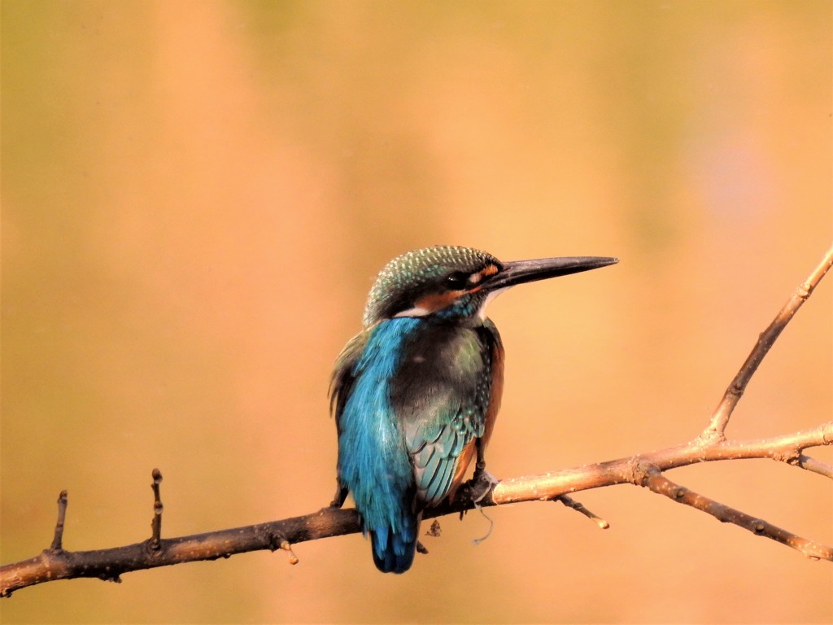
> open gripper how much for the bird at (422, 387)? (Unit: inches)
2.0 inches.
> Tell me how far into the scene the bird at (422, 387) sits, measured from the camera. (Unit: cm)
40.8 centimetres.
